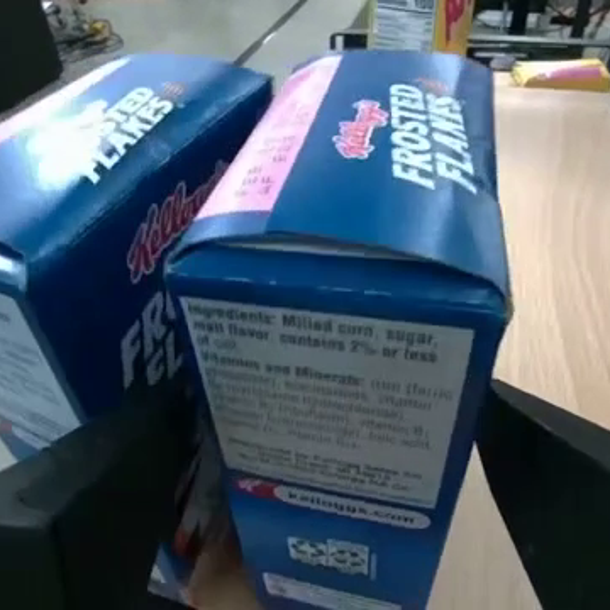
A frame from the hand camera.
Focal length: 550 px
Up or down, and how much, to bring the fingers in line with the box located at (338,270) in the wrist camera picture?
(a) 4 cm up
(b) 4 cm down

a

